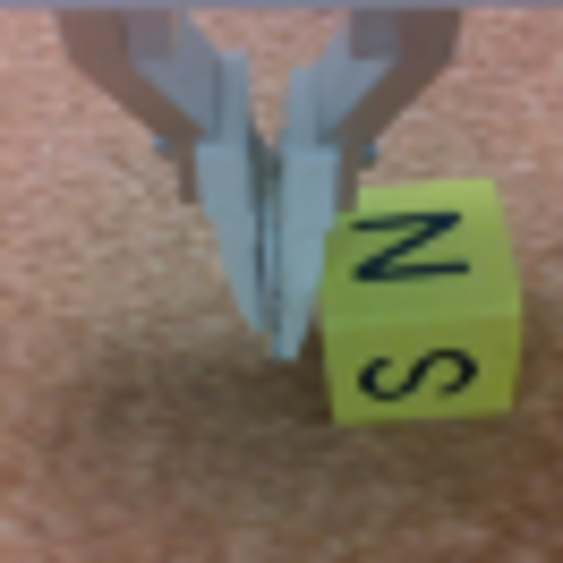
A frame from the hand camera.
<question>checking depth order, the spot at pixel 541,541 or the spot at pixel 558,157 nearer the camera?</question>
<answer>the spot at pixel 541,541</answer>
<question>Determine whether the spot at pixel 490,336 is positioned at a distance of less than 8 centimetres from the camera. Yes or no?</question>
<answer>No</answer>
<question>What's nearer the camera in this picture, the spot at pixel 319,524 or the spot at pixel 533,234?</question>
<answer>Closer: the spot at pixel 319,524</answer>
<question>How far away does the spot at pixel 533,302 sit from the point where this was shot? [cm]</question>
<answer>It's roughly 19.5 centimetres from the lens.</answer>
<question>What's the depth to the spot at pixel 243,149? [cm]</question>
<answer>It's roughly 14.1 centimetres from the lens.</answer>
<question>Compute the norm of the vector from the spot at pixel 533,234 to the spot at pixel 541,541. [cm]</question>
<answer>approx 7.7 centimetres</answer>
